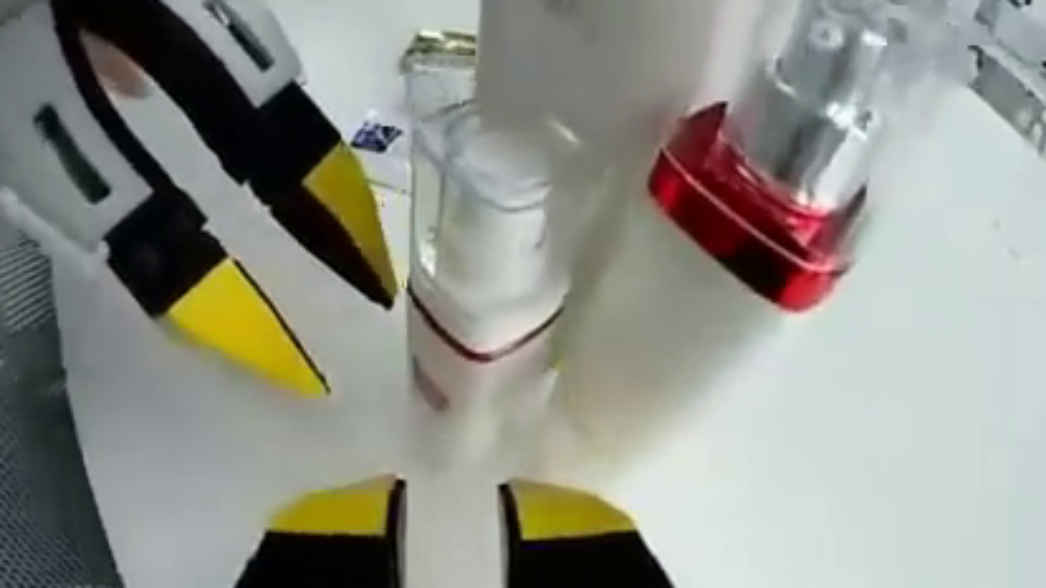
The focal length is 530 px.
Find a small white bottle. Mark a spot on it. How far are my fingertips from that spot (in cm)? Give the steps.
Where the fingertips would meet: pixel (500, 464), depth ~ 12.8 cm
Small white bottle: pixel (488, 291), depth ~ 9.6 cm
Ahead = object depth - fingertip depth = 9.6 - 12.8 = -3.2 cm
Right of the fingertips ~ -0.5 cm
Down from the fingertips ~ -4.7 cm
Distance = sqrt(ahead**2 + right**2 + down**2) = sqrt((-3.2)**2 + (-0.5)**2 + (-4.7)**2) = 5.7 cm
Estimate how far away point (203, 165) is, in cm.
26.2
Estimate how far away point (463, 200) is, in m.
0.084
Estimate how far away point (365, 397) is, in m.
0.183
